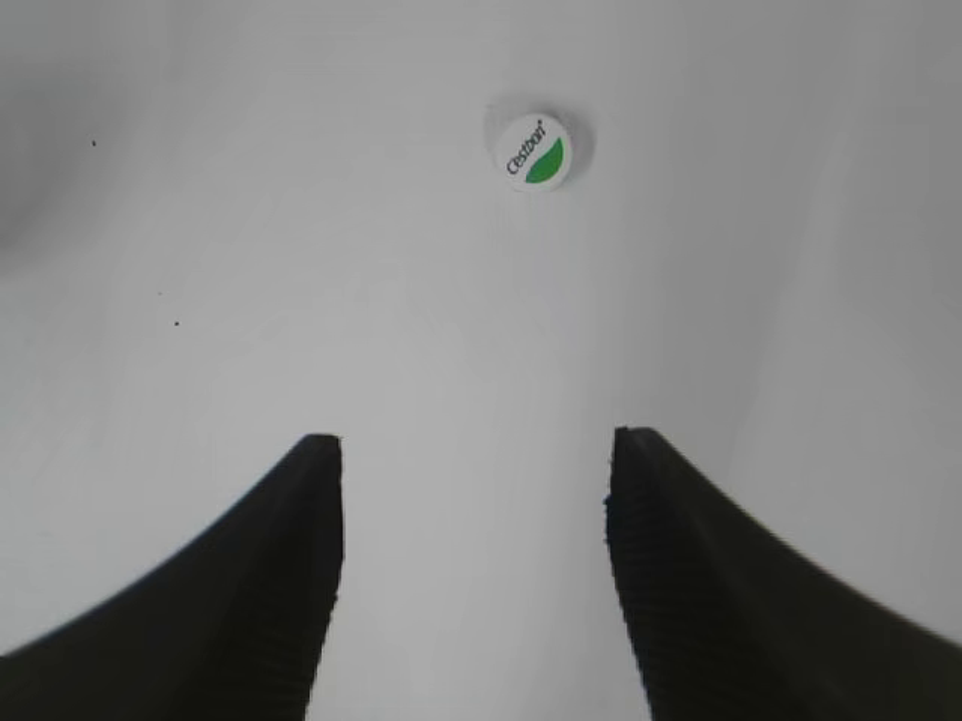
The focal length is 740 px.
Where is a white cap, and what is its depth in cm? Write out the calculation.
Location: (532, 153)
Edge pixels: (533, 114), (533, 191)
Size in pixels = 191 - 114 = 77 px
Actual size ~ 2.9 cm
Distance from the camera = focal length * actual size / size in pixels = 740 * 2.9 / 77 = 27.9 cm
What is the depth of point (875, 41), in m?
0.281
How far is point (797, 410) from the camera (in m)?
0.304
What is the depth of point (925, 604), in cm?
31.3
